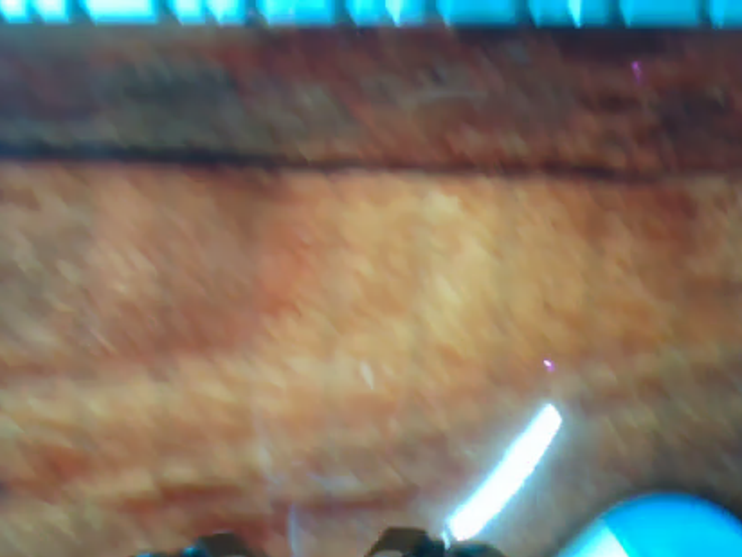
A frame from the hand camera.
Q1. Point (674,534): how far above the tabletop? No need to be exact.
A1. 23 mm

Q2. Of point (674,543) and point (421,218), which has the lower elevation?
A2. point (421,218)

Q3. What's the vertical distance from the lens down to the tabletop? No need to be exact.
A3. 378 mm

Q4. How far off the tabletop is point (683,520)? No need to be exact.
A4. 19 mm

